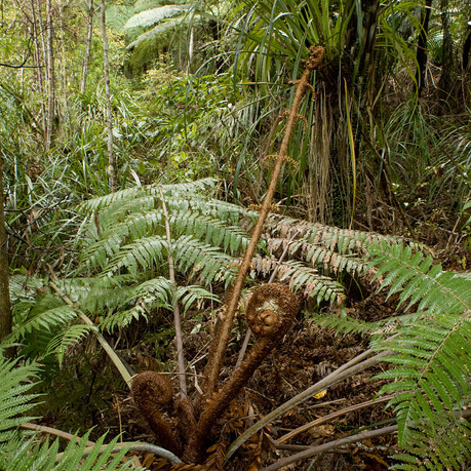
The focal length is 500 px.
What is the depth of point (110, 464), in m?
0.903
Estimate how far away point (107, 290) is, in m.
1.575
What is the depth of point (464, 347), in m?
0.823
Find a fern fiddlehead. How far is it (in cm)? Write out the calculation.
Location: (269, 335)
Edges: (187, 460), (285, 287)
Size in the image = √((285 − 187)² + (460 − 287)²) = 199 px
Actual size ≈ 42.6 cm
Distance = focal length × actual size ÷ size in the image = 500 × 42.6 ÷ 199 = 107.0 cm
